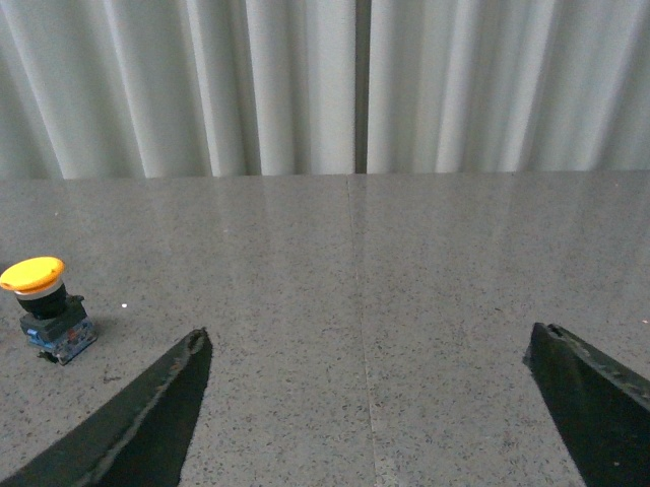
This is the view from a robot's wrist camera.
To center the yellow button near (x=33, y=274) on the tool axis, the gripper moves 0.211 m left and 0.085 m down.
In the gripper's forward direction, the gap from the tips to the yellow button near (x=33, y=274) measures 0.155 m.
